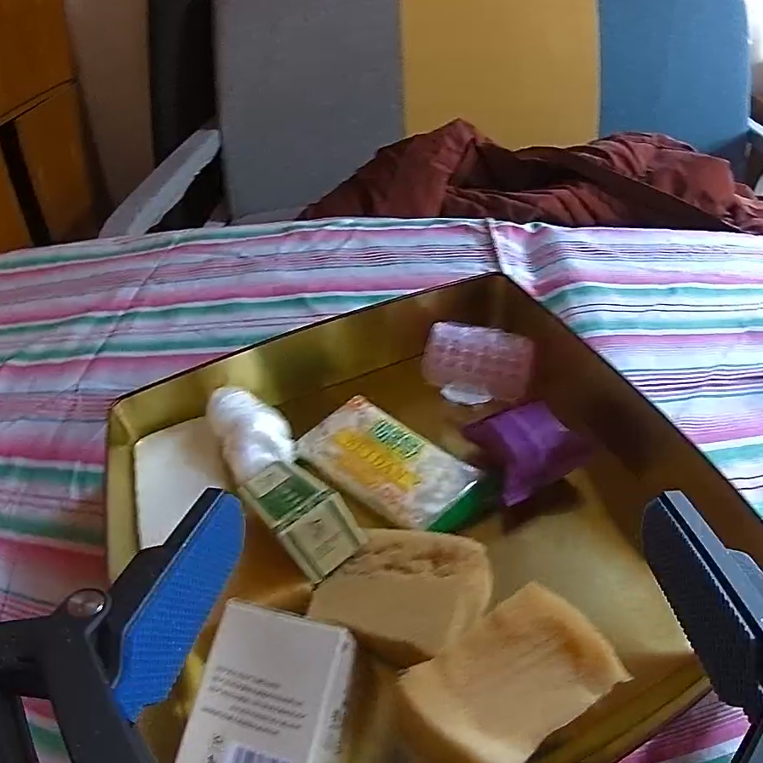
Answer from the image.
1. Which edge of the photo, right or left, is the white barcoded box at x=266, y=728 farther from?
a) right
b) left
a)
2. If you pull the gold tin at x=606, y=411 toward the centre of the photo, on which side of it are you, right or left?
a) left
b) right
a)
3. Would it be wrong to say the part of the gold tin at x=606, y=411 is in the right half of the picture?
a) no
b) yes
a)
